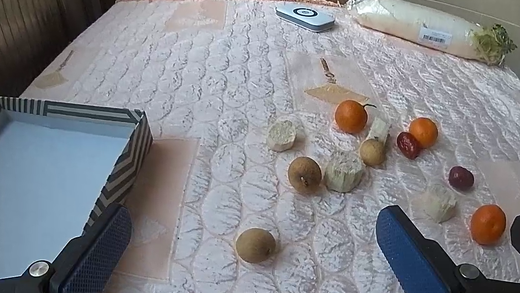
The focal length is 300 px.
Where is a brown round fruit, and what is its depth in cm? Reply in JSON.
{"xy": [256, 244], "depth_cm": 17.7}
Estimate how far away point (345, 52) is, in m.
0.414
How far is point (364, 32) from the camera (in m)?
0.475
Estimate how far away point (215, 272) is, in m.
0.180
